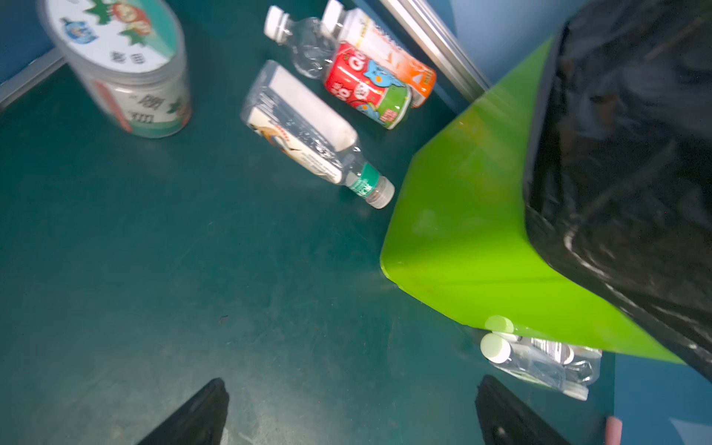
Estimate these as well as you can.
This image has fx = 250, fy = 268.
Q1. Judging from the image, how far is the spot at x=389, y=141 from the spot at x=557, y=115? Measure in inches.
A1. 10 in

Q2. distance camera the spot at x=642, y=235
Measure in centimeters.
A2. 13 cm

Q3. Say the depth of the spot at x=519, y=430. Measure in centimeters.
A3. 7 cm

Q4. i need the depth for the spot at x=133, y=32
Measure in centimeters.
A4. 19 cm

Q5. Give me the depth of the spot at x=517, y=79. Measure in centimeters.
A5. 26 cm

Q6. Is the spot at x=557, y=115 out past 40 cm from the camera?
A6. no

